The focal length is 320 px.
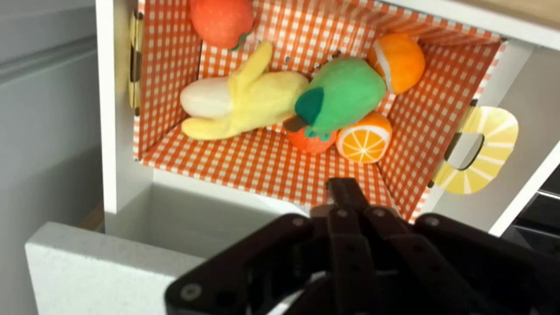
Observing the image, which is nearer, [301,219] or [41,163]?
[301,219]

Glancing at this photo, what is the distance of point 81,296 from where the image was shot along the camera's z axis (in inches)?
12.25

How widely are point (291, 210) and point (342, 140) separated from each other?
0.438 feet

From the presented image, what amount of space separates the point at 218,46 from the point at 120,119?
11.5 centimetres

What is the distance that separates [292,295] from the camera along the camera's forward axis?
0.118 m

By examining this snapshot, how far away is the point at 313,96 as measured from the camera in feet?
0.944

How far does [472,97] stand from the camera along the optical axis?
0.246 meters

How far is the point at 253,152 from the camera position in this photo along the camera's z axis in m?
0.341

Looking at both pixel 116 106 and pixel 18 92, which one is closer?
pixel 116 106

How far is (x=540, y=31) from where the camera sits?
21.4 cm

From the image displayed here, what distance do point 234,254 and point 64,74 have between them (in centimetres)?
41.5

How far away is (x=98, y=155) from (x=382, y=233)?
21.29 inches

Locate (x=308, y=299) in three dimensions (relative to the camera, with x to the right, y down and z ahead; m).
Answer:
(0.007, 0.038, 0.087)

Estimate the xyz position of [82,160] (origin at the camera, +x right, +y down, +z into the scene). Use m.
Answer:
(-0.302, 0.003, 0.487)

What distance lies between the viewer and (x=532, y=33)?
21.7 centimetres

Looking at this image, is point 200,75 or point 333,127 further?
point 200,75

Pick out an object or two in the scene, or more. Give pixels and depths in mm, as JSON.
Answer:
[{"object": "green fruit", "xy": [350, 89], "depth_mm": 277}, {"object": "peeled banana", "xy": [267, 98], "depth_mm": 305}, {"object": "box", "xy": [262, 175], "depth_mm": 321}]

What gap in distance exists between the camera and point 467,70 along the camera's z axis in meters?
0.254
